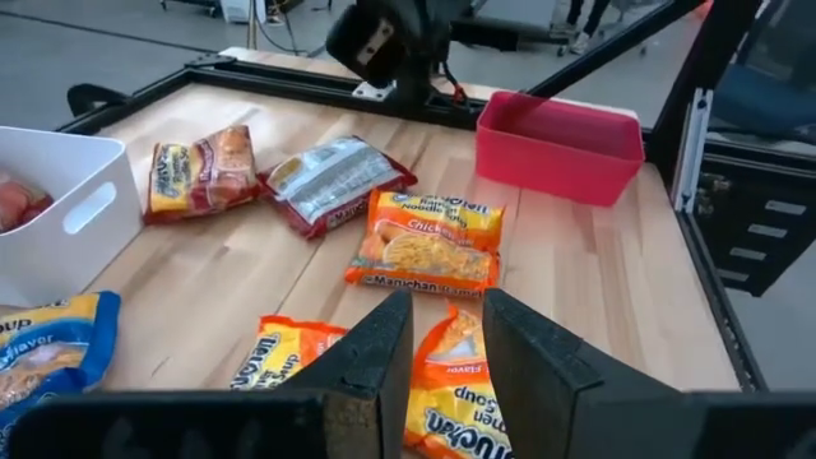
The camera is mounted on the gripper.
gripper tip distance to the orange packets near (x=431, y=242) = 9.8 in.
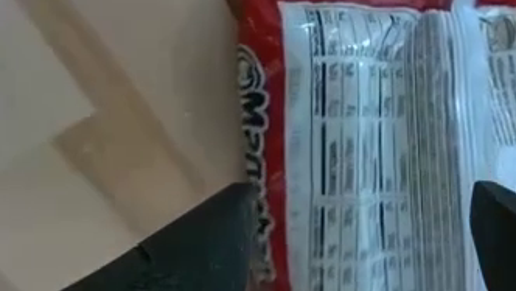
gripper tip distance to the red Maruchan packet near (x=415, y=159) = 1.3 in.
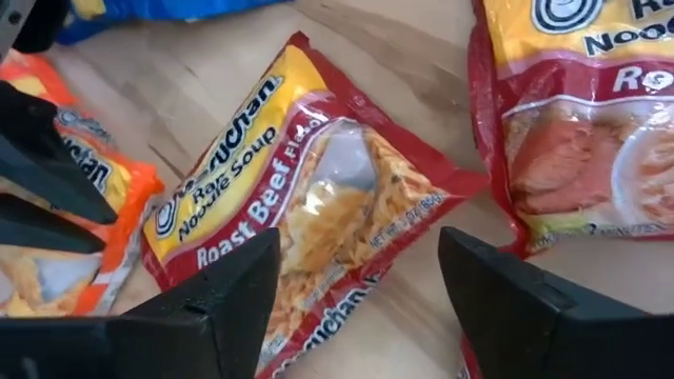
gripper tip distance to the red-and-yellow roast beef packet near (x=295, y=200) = 1.5 in.
